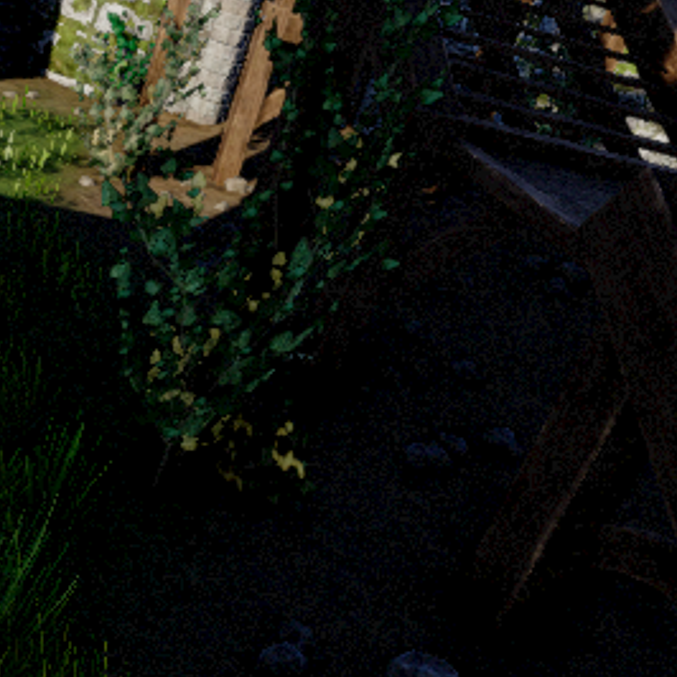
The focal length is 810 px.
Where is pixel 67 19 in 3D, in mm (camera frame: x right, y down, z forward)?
(-4684, -5541, 12885)

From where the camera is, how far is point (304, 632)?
4.07 metres

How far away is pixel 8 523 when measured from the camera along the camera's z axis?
3.96 meters

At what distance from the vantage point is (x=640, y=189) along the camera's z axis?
4.12 metres

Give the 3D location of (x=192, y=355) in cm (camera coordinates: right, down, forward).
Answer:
(-86, 8, 465)

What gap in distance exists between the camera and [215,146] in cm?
1252

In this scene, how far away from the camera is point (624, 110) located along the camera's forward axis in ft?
25.1

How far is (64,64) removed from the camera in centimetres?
1316

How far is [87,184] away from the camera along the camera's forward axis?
9.59 m

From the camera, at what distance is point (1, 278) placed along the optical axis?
638 centimetres

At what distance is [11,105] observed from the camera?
11355 millimetres
